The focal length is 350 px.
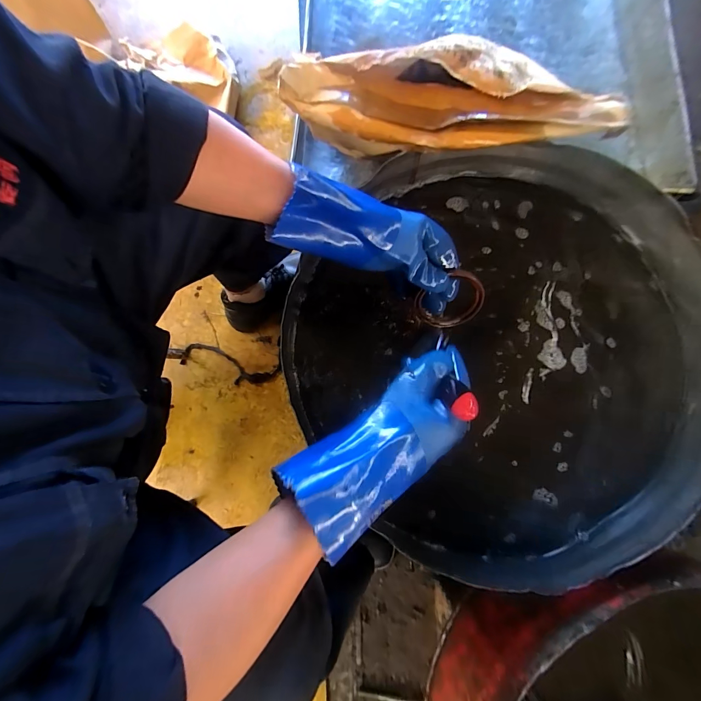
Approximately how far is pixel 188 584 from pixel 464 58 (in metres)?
0.572

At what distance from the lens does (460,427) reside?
0.327 metres

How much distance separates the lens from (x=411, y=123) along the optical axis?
1.304 ft

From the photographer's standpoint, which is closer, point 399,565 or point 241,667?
point 241,667

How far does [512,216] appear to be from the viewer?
0.546 metres

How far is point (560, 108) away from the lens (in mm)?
384

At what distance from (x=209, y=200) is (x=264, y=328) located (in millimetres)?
476

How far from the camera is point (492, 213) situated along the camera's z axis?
0.545 m

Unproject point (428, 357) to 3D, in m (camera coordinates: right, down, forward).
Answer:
(0.078, 0.007, 0.350)

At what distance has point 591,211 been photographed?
535 mm

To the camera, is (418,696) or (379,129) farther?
(418,696)

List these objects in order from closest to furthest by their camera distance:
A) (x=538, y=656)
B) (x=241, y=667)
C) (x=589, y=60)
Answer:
1. (x=241, y=667)
2. (x=538, y=656)
3. (x=589, y=60)

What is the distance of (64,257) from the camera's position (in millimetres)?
259

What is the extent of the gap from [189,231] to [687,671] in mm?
800

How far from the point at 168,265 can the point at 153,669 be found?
0.365m

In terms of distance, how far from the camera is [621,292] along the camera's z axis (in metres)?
0.525

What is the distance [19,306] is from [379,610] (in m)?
0.779

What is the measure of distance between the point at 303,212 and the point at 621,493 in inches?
21.99

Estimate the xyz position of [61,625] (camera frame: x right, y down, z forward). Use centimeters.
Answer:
(-15.4, 14.7, 18.8)

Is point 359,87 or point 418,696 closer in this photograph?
point 359,87

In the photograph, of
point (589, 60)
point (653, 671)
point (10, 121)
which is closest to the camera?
point (10, 121)

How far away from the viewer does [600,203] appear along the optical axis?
20.54 inches

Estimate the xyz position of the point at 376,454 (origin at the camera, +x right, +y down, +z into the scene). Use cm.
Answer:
(2.1, 8.5, 28.5)
